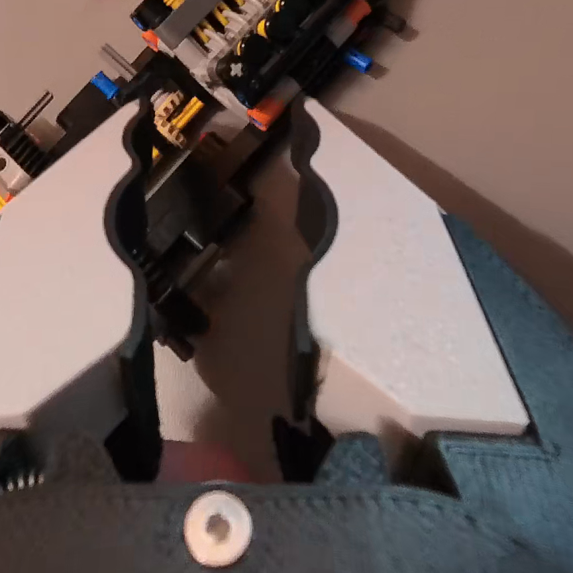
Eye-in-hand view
**Is the distance from the camera to the spot at x=452, y=332 smaller than the distance from the camera to the spot at x=212, y=311?**
Yes.

